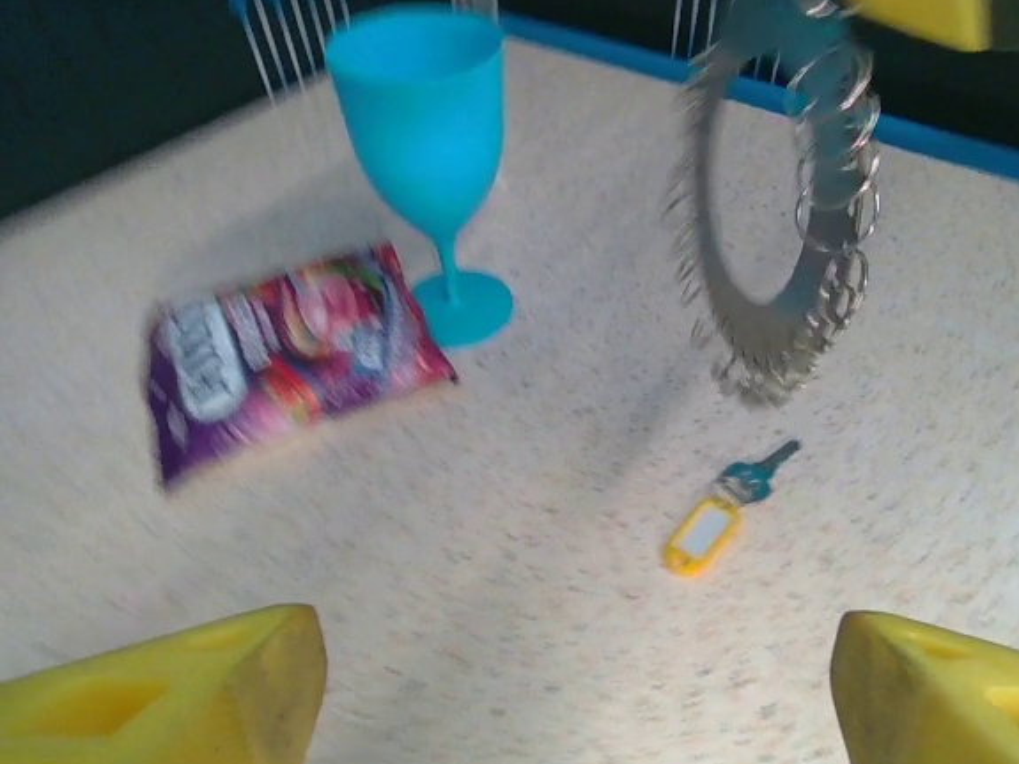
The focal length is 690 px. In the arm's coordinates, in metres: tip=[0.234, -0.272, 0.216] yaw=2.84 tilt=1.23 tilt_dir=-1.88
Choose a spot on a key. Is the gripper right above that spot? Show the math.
Key: pixel (709, 527)
Going straight down, the gripper lands: below the image
Gap right in the image ≈ 0.066 m
Gap up in the image ≈ 0.145 m
Image right, in the arm's axes = (cos(yaw), sin(yaw)) = (cos(2.84), sin(2.84)) = (-0.955, 0.297)
Image up, in the arm's axes = (-sin(yaw), cos(yaw)) = (-0.297, -0.955)
Move = gap right × image right + gap up × image up = 0.066 × (-0.955, 0.297) + 0.145 × (-0.297, -0.955) = (-0.106, -0.119) m
Target = tip + move = (0.234, -0.272) + (-0.106, -0.119) = (0.128, -0.391) m
Distance to move = √((-0.106)² + (-0.119)²) = 0.159 m
Lined up (within 0.02 m)? 0.159 ≥ 0.02, so no
